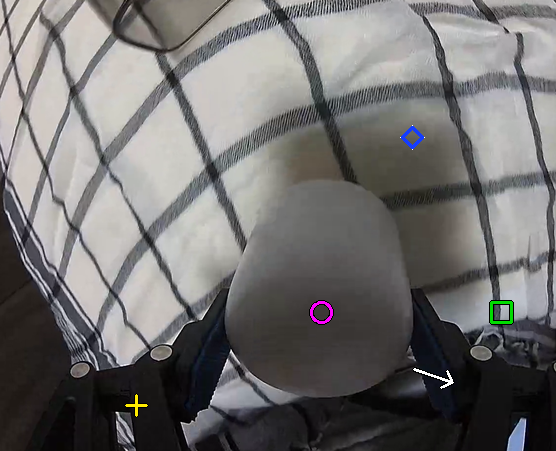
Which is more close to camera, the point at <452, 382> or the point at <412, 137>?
The point at <452, 382>.
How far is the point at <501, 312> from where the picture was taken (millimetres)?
145 mm.
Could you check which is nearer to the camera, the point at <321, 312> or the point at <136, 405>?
The point at <136, 405>.
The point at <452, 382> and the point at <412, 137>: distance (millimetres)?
104 mm.
